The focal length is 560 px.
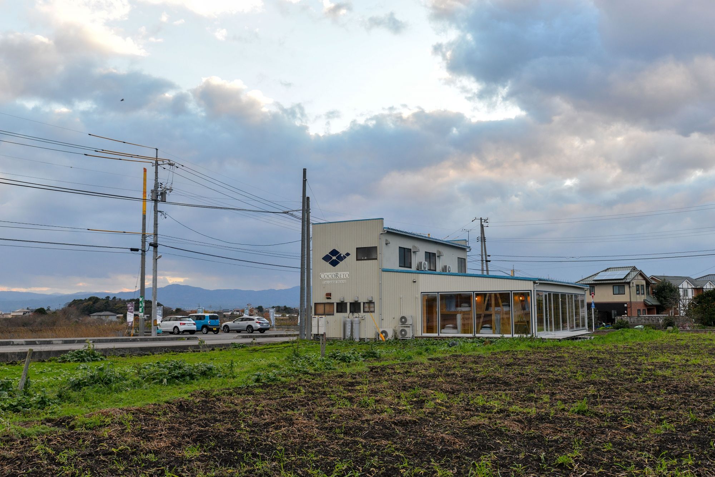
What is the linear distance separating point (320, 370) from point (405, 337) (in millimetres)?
14652

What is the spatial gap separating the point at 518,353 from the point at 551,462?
1252 centimetres

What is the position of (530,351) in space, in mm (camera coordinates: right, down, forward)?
(5567, 3636, 18047)

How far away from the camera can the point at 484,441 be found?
6258mm

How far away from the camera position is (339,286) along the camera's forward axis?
96.0 feet

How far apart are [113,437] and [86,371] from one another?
16.7 feet

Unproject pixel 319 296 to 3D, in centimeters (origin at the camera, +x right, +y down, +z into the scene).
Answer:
(-200, 306, 2975)

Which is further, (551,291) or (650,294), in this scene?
(650,294)

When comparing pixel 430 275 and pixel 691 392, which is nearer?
pixel 691 392

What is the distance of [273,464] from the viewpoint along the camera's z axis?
17.7 ft

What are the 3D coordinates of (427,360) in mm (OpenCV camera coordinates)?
(1927, 3383, 15562)

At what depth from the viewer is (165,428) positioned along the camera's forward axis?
702cm

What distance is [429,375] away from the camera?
39.0ft

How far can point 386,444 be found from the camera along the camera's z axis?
613 cm

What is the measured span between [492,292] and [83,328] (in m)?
27.1

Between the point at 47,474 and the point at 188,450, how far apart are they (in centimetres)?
132

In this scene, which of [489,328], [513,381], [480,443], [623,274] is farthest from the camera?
[623,274]

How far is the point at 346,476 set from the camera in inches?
198

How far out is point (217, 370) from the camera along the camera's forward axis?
41.6ft

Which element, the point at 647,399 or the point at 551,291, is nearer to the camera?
the point at 647,399

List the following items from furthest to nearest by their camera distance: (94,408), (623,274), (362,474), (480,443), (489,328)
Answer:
(623,274) > (489,328) > (94,408) > (480,443) > (362,474)

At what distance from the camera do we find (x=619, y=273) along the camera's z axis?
69562mm

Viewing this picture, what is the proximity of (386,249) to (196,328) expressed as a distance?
2287 cm
